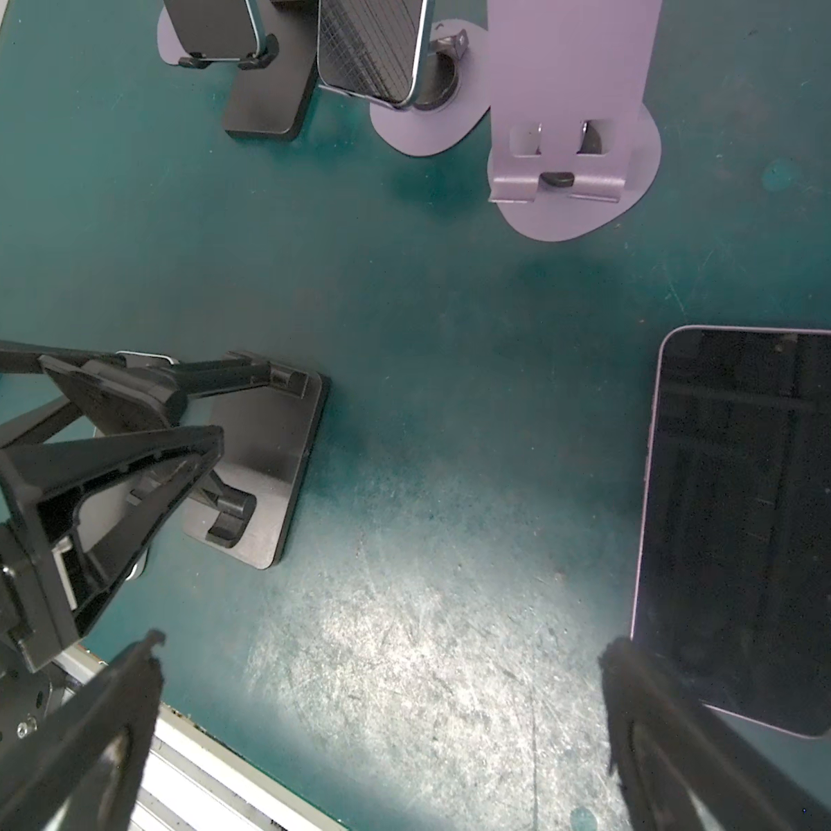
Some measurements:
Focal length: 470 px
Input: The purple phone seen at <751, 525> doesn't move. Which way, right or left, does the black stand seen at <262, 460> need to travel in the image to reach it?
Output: right
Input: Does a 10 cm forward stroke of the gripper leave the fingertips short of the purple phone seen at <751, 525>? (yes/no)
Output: no
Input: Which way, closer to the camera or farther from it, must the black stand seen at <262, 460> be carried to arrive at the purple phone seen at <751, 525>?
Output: closer
